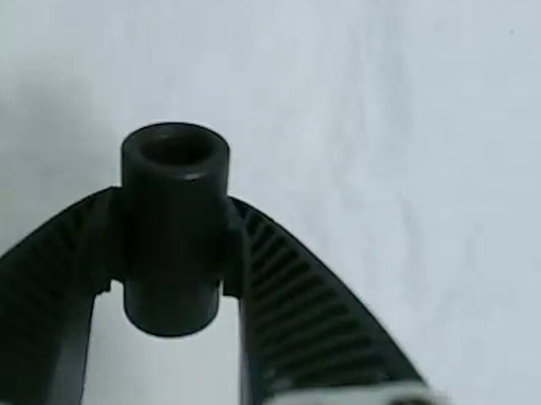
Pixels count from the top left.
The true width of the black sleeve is 22 mm.
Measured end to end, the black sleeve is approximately 43 mm.
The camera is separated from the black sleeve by 118 mm.
